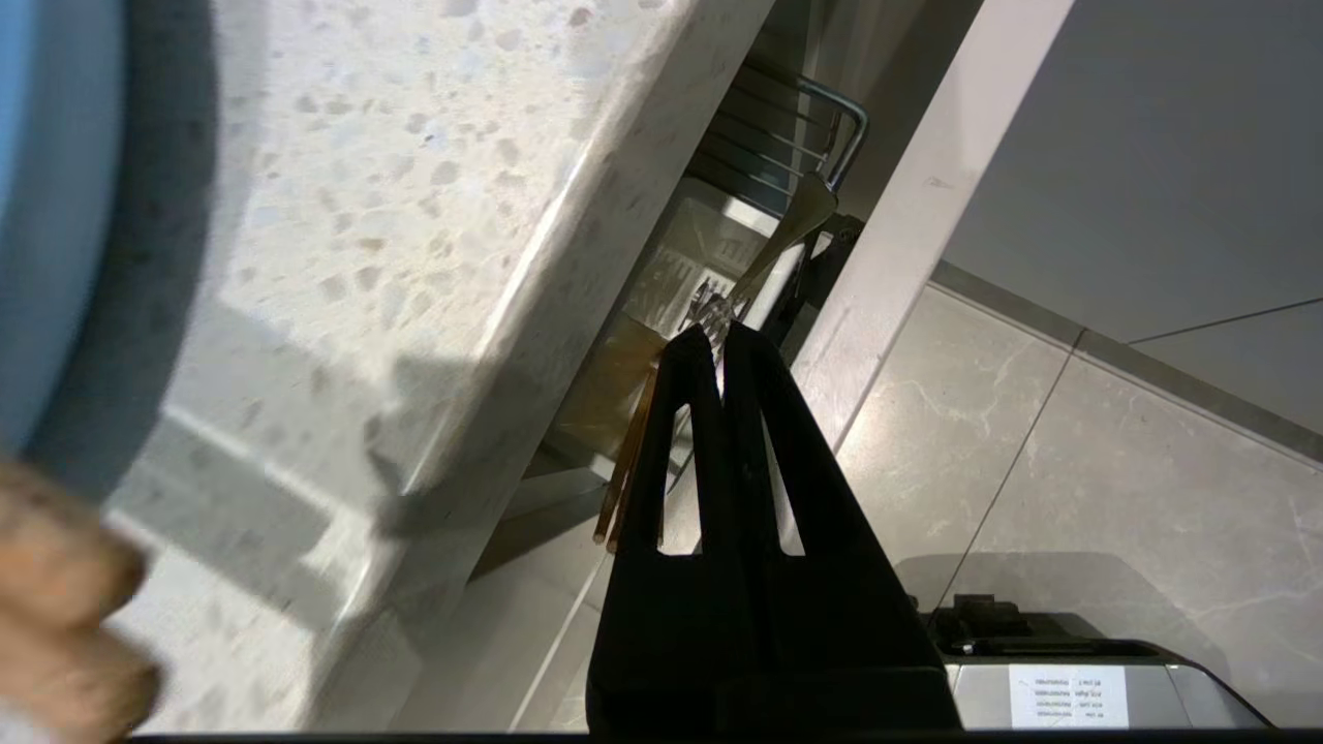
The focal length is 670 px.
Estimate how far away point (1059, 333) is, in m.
0.870
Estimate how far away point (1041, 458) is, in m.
0.878
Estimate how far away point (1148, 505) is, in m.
0.852
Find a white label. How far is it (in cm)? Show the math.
Location: (1068, 695)
Endpoints: (1010, 697), (1126, 695)
Apparent span = √((1126 − 1010)² + (697 − 695)²) = 116 px
Actual span ≈ 9.9 cm
Distance from the camera = focal length × actual span ÷ apparent span = 670 × 9.9 ÷ 116 = 57.2 cm
